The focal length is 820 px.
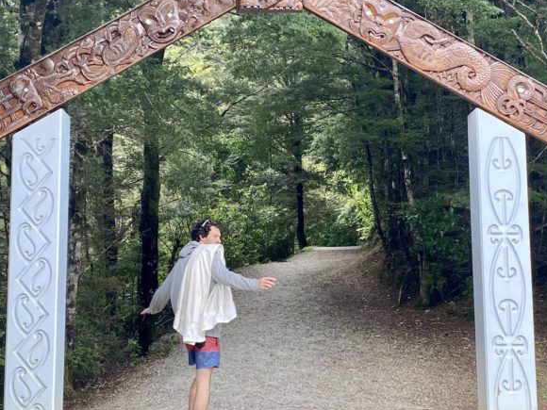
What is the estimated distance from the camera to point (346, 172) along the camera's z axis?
19759 millimetres

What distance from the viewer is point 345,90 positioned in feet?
51.1

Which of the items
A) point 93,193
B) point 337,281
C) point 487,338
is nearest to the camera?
point 487,338

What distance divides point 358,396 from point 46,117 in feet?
16.1

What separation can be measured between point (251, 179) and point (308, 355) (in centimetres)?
1284

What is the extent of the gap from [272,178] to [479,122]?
17987mm

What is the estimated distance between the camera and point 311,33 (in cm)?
924

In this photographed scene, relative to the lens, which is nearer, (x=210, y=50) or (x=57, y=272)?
(x=57, y=272)

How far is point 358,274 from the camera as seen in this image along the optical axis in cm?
1884

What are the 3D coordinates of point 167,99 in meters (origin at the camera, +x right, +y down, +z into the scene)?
(-1.35, -1.34, 10.29)

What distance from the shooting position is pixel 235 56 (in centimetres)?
1658

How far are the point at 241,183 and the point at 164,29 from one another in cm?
1879

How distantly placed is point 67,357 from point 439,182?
24.0 ft

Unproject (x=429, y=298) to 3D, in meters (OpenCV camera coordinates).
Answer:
(2.75, 1.64, 14.53)

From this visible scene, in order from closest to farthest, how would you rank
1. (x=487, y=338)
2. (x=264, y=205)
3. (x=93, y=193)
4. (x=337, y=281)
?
(x=487, y=338), (x=93, y=193), (x=337, y=281), (x=264, y=205)

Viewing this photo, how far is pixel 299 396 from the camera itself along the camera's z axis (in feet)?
29.1

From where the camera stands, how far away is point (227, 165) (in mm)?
24423

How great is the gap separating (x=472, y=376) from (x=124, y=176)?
6821mm

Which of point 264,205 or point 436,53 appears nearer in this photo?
point 436,53

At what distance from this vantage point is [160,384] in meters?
10.3

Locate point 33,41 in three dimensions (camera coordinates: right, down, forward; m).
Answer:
(-2.77, -1.89, 9.31)

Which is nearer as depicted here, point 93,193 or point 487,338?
point 487,338

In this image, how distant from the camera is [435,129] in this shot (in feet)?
47.0
